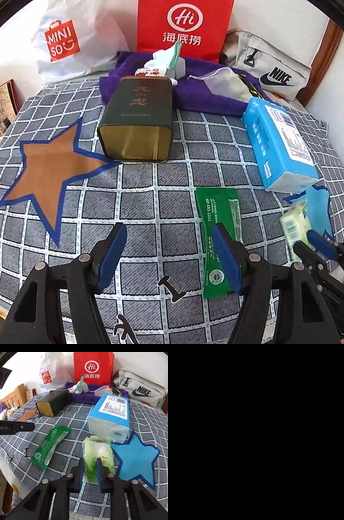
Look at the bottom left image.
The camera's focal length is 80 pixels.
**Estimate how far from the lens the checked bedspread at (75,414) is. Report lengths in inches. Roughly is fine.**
10 in

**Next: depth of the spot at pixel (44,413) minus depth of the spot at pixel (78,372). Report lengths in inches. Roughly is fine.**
-5 in

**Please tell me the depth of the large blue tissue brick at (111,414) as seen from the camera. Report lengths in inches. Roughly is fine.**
6 in

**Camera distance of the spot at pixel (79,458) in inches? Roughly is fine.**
6 in

